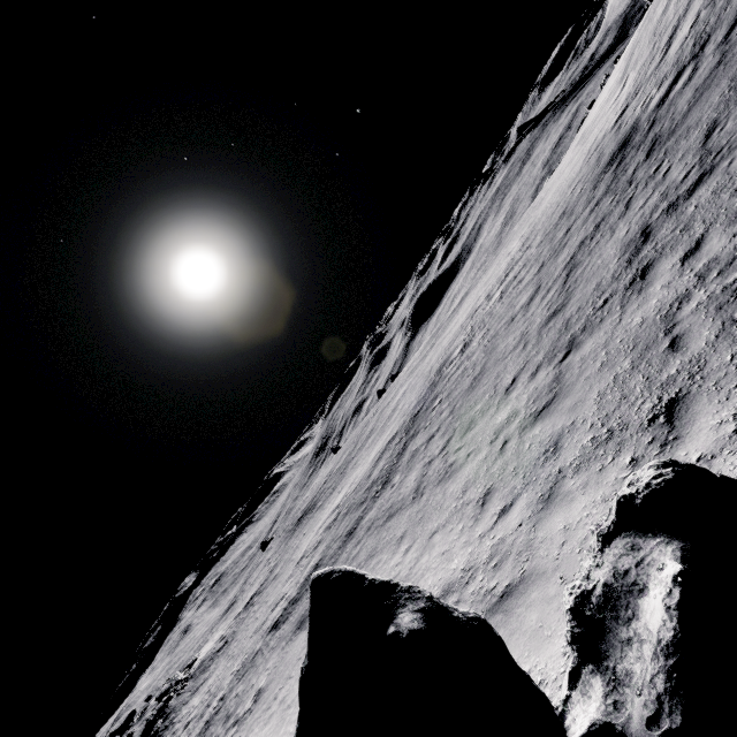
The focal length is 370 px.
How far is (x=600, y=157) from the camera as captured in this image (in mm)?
15875

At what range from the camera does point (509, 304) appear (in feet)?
53.1

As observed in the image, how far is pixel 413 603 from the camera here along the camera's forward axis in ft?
10.8

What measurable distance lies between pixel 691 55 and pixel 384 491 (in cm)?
1929

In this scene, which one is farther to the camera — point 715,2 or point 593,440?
point 715,2

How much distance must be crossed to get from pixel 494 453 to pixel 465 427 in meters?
3.09

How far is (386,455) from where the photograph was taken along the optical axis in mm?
21281

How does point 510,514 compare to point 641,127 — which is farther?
point 641,127

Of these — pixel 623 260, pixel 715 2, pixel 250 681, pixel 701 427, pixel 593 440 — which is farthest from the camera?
pixel 250 681

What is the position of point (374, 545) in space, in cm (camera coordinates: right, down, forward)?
(22, 624, 1302)

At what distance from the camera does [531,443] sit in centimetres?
770

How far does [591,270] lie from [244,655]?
26261mm

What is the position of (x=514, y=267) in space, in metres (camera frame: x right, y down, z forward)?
(7.80, -5.39, 19.72)

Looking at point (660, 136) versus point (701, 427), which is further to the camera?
point (660, 136)

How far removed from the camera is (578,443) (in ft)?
20.8

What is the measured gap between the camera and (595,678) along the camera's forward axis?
277 centimetres

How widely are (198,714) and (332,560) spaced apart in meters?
15.7

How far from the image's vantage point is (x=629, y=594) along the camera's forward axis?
292 cm

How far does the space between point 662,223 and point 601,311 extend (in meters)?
2.25

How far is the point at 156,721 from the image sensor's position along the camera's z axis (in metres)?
29.6

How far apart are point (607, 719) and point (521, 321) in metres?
12.2

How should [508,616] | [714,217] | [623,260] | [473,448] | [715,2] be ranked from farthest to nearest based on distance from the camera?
[715,2] > [473,448] > [623,260] > [714,217] > [508,616]

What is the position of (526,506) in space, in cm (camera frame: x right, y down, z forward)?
(280, 243, 652)
